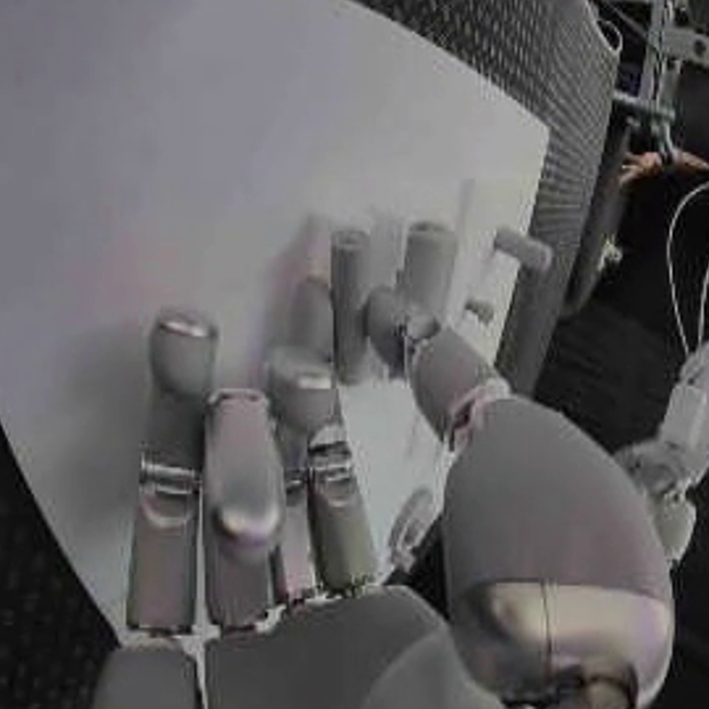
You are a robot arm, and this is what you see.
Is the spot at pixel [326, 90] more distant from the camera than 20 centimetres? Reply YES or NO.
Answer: NO.
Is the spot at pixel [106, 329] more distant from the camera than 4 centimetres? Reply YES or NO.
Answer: YES.
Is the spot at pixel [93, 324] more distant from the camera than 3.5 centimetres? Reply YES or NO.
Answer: YES.
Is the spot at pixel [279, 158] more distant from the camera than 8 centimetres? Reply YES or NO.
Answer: YES.
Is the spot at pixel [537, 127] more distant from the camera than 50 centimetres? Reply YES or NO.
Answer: NO.
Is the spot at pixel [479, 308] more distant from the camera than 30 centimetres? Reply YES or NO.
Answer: NO.
